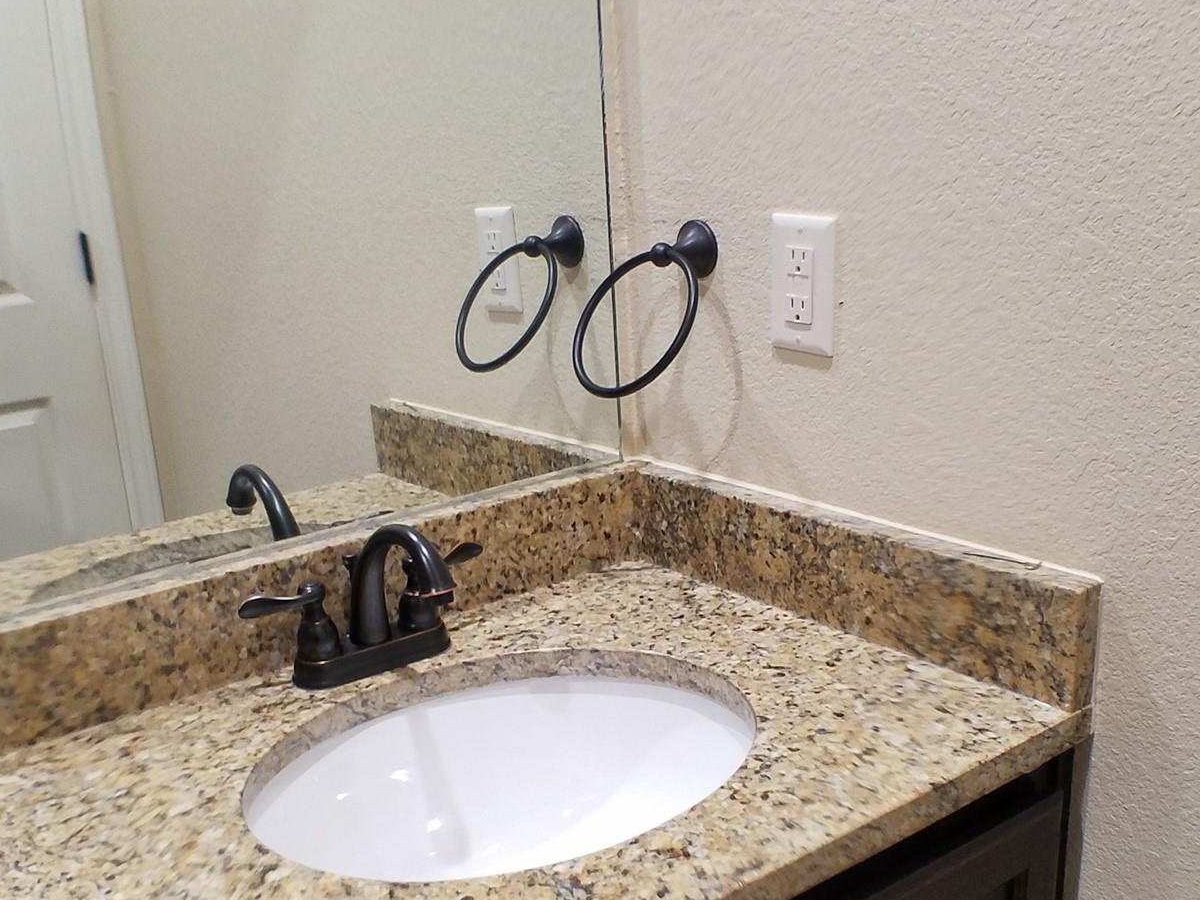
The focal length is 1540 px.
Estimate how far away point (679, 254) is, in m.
1.35
